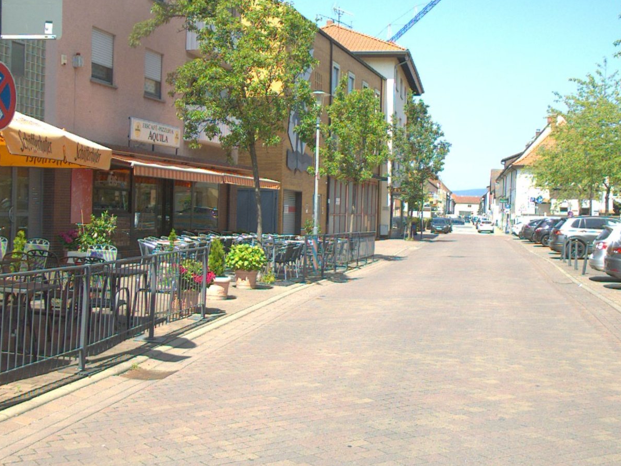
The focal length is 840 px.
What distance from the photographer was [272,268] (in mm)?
18190

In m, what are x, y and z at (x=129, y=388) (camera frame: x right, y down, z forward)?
(-1.70, 1.39, 7.87)

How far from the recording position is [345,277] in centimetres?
2124

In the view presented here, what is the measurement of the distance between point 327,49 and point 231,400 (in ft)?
121

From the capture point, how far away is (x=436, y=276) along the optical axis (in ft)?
71.7

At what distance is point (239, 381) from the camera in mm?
8145

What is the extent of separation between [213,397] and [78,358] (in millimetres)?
1991

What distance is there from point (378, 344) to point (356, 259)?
15.8m

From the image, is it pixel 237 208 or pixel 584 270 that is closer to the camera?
pixel 584 270

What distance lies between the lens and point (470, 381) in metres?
8.29

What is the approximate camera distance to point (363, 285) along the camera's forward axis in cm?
1851

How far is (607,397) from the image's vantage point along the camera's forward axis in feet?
25.4

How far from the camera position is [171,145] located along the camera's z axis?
81.8 ft

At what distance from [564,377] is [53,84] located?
51.0 ft

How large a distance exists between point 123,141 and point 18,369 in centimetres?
1590

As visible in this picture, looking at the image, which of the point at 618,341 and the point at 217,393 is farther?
the point at 618,341

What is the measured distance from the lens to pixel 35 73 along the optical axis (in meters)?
20.1

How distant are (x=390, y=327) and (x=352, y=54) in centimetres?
3702

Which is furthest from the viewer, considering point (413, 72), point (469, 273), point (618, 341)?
point (413, 72)

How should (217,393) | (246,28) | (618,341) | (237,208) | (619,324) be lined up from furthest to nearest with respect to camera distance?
(237,208) > (246,28) > (619,324) > (618,341) > (217,393)

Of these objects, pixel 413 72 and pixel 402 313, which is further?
pixel 413 72

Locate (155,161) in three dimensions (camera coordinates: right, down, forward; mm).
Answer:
(-4454, -1957, 23954)

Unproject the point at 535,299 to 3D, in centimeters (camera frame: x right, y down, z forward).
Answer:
(436, 123, 1639)
